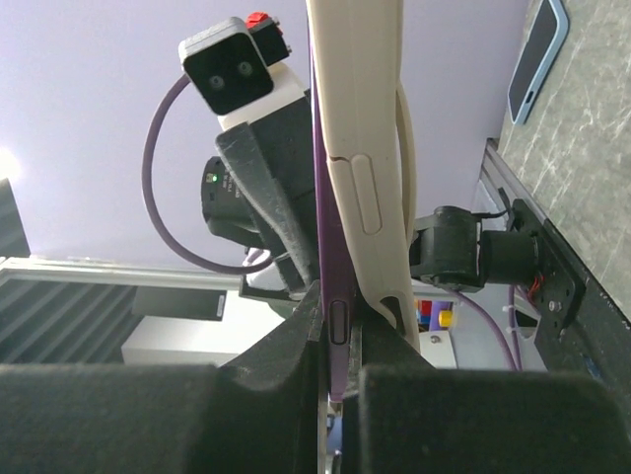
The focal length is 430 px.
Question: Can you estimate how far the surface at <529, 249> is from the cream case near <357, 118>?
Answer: Best guess: 44.6cm.

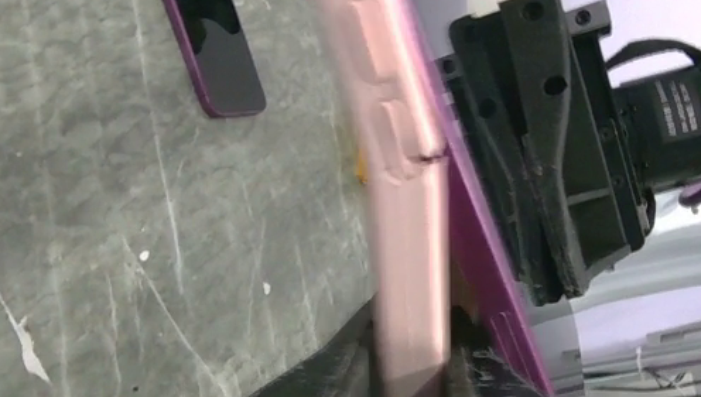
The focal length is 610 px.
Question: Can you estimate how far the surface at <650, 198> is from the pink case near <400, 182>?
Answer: Best guess: 26.7cm.

